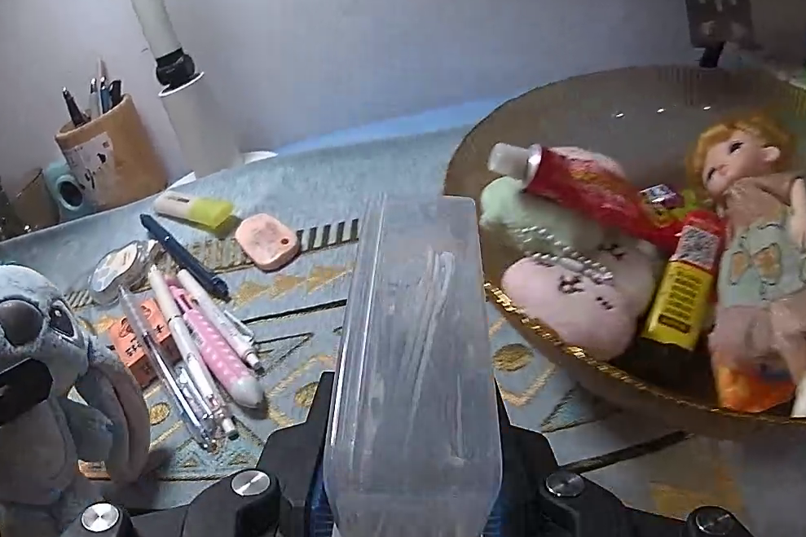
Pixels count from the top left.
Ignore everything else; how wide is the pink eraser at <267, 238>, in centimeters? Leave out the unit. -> 3.4
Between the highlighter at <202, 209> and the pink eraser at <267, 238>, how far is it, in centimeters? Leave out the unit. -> 6.7
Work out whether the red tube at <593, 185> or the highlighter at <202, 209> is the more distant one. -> highlighter
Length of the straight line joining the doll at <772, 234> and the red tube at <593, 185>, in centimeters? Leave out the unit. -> 7.4
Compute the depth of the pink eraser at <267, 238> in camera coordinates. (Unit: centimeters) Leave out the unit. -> 33.2
